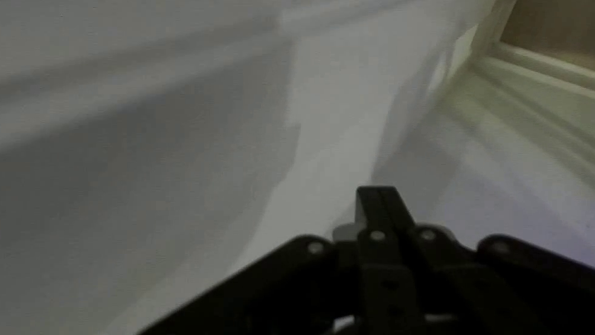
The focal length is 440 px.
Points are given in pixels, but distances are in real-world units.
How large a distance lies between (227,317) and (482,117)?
0.738 metres

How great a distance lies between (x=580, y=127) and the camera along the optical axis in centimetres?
80.3

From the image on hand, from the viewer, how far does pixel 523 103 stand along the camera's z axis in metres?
0.843

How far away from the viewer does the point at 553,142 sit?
0.721 metres

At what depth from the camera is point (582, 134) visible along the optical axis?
77.7 centimetres

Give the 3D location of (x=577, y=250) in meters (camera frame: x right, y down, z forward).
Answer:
(0.307, 0.091, 0.491)

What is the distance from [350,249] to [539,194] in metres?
0.533

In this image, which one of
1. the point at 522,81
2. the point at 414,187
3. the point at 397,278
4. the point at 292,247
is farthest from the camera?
the point at 522,81

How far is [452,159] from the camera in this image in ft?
1.969

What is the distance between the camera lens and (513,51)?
3.729ft

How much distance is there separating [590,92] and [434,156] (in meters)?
0.622

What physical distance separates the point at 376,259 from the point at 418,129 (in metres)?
0.567

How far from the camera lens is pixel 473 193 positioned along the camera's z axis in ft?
1.776

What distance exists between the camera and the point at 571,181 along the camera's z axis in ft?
2.042

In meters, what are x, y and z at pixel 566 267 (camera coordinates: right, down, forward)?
(0.067, 0.025, 0.111)

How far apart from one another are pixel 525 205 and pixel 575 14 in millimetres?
792

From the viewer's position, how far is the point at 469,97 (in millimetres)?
813

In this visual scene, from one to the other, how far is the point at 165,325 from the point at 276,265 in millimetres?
31

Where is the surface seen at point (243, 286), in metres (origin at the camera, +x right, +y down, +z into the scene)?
(-0.013, 0.028, 0.104)

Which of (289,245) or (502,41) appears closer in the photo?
(289,245)

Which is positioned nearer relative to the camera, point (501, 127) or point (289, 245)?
point (289, 245)

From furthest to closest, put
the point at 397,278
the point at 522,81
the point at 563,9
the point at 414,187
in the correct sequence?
the point at 563,9
the point at 522,81
the point at 414,187
the point at 397,278
